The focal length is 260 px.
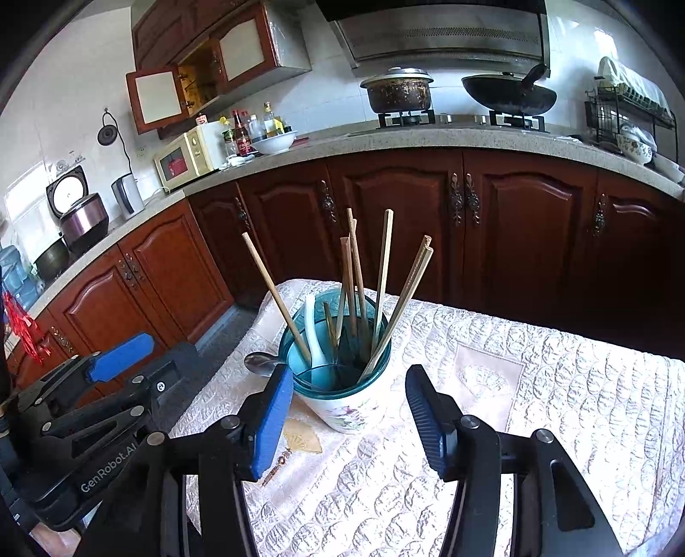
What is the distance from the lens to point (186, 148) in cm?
105.7

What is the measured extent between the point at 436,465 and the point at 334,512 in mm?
241

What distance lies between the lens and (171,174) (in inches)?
47.61

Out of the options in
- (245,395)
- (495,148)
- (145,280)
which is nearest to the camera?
(245,395)

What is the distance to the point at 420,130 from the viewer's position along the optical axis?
0.544 metres

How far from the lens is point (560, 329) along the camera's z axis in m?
0.713

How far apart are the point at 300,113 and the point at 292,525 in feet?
5.172

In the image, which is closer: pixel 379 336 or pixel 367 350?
pixel 379 336

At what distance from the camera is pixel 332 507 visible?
23.4 cm

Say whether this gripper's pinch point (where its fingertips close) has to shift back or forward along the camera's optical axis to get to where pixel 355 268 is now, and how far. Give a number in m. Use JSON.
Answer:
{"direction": "forward", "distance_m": 0.155}

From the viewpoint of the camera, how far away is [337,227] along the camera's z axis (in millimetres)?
869

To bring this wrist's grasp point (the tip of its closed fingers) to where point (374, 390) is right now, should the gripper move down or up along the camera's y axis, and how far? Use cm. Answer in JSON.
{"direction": "down", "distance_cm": 4.8}

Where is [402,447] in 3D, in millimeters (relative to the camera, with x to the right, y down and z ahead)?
(69, 171, 279)

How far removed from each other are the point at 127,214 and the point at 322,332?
134.2 centimetres

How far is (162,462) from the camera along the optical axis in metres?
0.055

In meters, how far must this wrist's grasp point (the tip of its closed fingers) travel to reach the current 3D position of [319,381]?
0.176

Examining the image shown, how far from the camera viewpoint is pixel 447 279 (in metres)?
0.821

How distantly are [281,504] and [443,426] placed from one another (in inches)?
11.00

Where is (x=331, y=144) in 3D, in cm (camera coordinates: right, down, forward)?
(-3.9, -46.0, 66.1)

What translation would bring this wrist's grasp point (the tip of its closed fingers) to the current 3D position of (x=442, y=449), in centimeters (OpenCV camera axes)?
(3.0, 1.0, -5.8)

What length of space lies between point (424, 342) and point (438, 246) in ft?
1.605

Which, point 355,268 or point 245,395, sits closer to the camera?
point 355,268

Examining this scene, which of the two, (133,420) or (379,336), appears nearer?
(133,420)

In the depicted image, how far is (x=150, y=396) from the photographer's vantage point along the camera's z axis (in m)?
0.097

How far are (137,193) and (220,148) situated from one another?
0.507 metres

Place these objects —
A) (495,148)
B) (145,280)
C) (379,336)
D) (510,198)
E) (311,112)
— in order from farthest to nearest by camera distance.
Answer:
1. (311,112)
2. (145,280)
3. (510,198)
4. (495,148)
5. (379,336)

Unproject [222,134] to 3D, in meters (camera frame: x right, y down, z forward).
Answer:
(-0.660, -0.920, 1.099)
